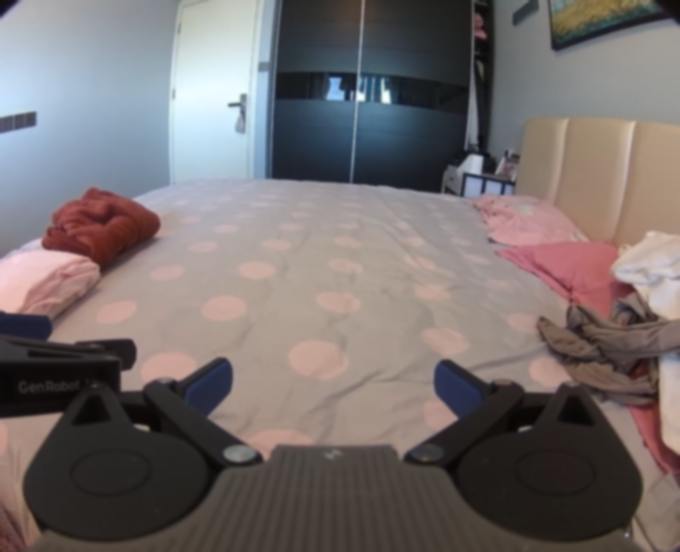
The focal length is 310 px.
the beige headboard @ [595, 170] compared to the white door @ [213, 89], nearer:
The beige headboard
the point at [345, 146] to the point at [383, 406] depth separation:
207cm
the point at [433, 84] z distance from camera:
207cm
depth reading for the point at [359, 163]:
242cm
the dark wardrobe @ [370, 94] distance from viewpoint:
218cm
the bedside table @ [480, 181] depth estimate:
165cm
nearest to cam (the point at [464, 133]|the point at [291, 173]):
The point at [464, 133]
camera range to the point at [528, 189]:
138cm
